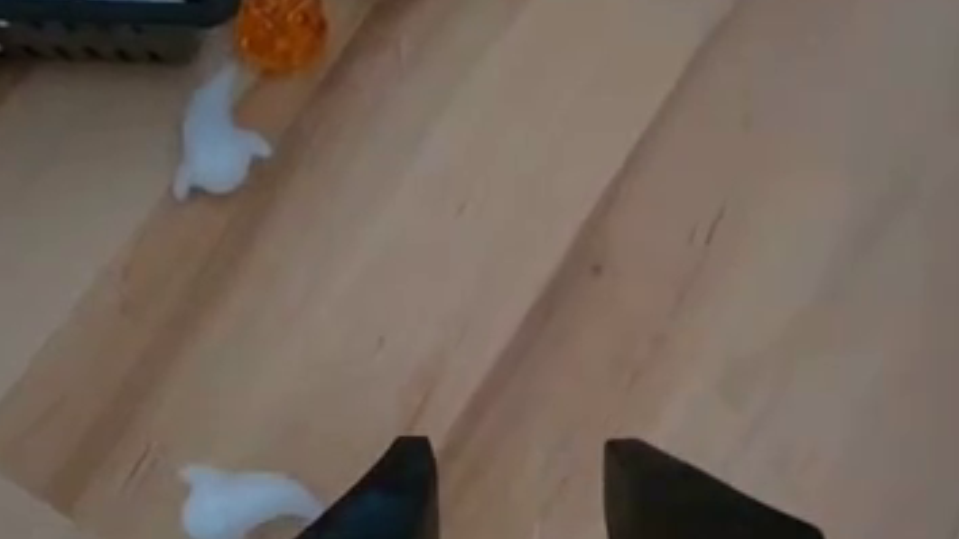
Is 5 centimeters more than the distance from the fingertips to the loose white ghost at (x=242, y=505)?
=> No
